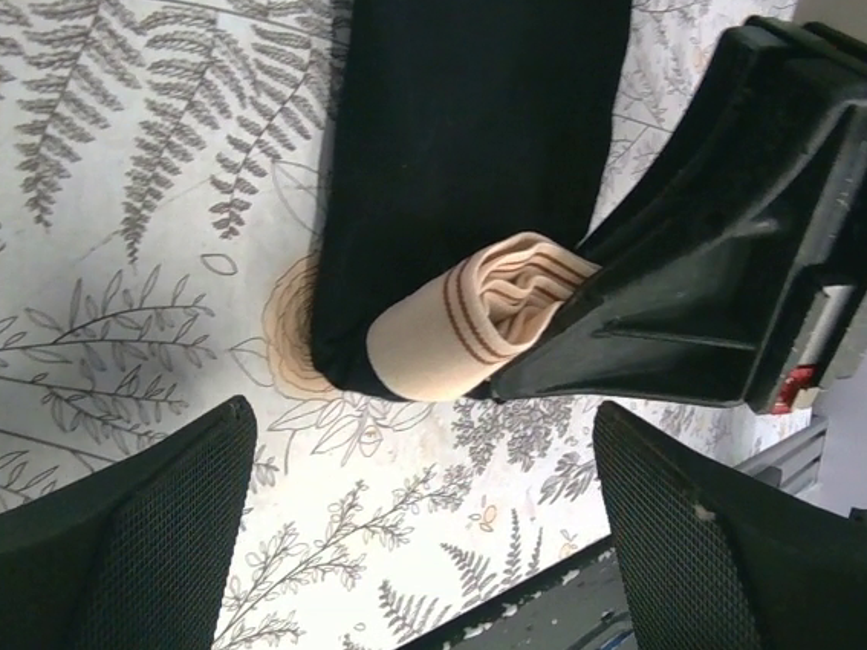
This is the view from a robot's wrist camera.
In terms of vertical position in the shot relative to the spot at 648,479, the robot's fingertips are further up.
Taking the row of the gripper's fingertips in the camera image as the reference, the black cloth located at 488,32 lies above it.
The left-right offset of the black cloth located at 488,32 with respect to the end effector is 17 mm right.
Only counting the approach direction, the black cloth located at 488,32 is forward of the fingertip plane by 108 mm.
